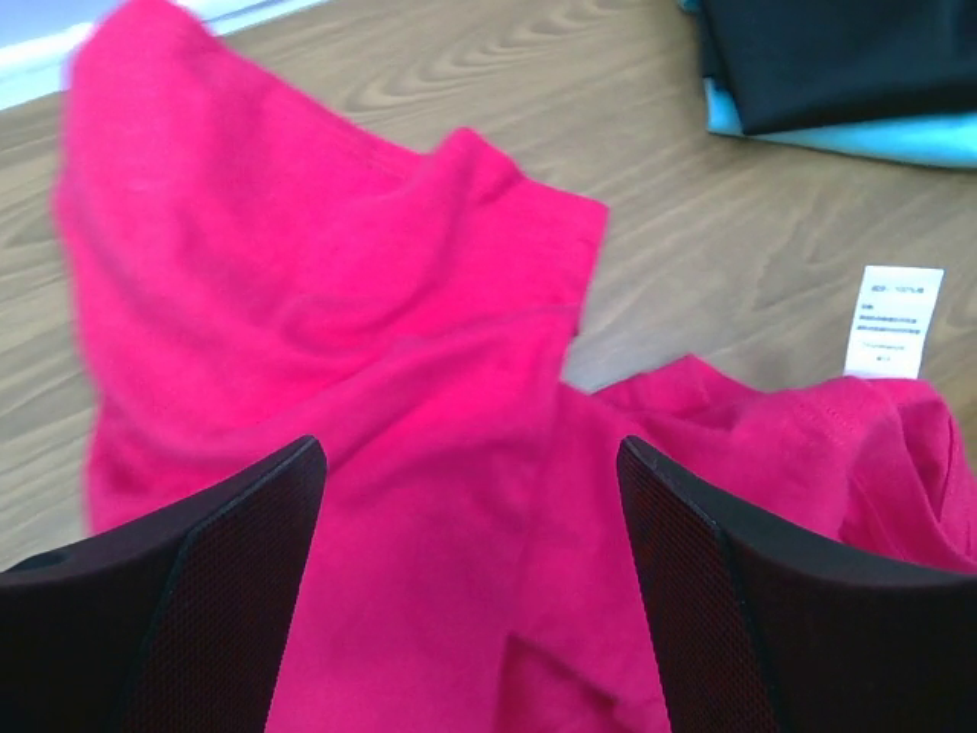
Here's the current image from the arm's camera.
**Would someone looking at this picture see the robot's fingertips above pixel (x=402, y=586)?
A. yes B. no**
A

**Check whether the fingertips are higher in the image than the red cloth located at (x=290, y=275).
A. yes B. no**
B

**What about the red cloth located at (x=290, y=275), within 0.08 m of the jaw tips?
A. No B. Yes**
A

